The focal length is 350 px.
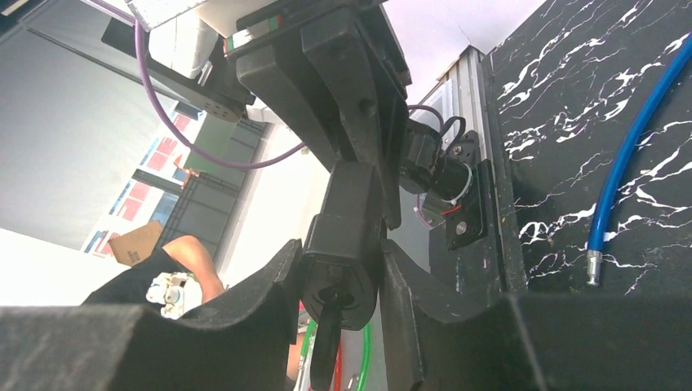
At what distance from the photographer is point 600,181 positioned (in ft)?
1.145

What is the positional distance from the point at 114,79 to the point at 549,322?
11.536 feet

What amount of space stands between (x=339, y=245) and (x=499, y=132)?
1.535ft

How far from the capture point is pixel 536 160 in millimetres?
434

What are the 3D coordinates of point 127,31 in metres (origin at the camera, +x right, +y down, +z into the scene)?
(-0.340, -0.261, 0.543)

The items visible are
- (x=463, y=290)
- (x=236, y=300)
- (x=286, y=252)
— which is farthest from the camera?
(x=463, y=290)

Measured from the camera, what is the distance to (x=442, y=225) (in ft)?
1.821

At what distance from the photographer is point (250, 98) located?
0.442 metres

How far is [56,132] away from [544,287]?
319.8 cm

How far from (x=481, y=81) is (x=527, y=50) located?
96mm

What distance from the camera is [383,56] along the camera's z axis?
0.184 metres

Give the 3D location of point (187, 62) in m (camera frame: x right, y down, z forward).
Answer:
(-0.170, -0.146, 0.374)

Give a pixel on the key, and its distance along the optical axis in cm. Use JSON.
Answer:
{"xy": [326, 346], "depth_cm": 11.5}

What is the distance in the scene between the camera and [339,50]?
0.479 feet

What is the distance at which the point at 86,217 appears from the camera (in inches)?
94.14

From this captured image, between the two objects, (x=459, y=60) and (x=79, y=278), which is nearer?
(x=459, y=60)

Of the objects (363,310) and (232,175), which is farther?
(232,175)

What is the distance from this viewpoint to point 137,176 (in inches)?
102.95
